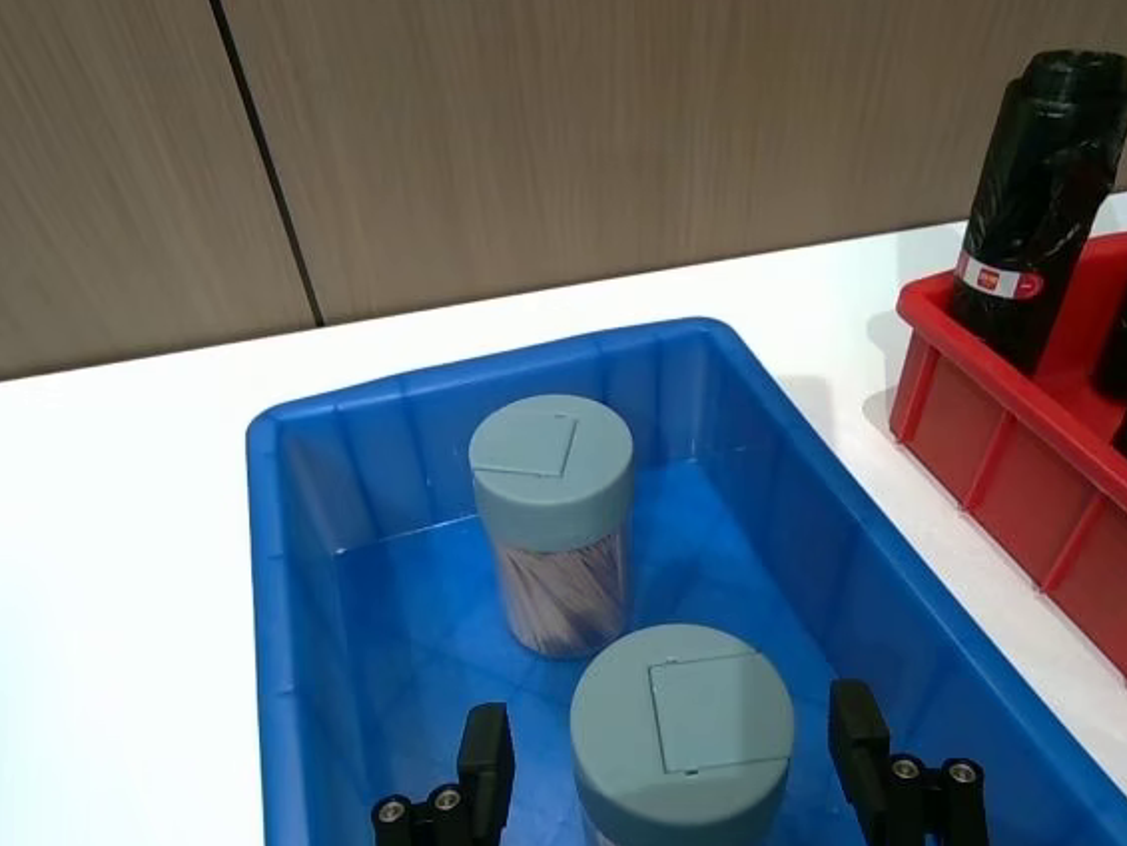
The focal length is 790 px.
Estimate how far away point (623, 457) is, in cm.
22.8
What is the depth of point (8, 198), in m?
0.341
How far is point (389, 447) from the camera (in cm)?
28.4
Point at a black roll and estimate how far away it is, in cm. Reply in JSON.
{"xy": [1062, 126], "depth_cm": 25.2}
